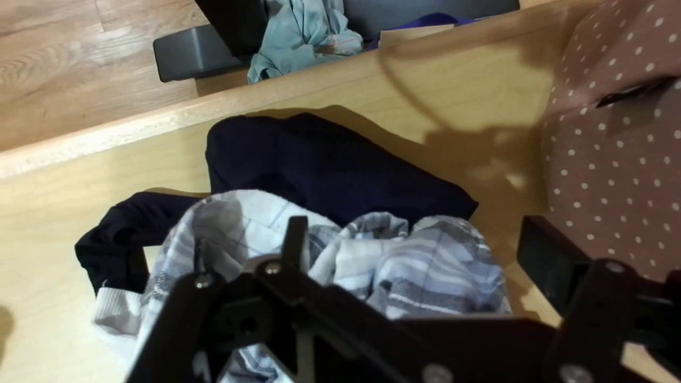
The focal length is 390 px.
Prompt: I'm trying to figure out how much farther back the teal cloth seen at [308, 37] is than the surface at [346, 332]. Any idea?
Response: 51.2 centimetres.

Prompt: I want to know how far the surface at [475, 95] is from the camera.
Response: 32.9 centimetres.

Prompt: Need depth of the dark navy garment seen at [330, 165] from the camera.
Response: 26.1 centimetres.

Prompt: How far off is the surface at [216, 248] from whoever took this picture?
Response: 24.4 centimetres.

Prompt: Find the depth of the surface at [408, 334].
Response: 7.9 centimetres.

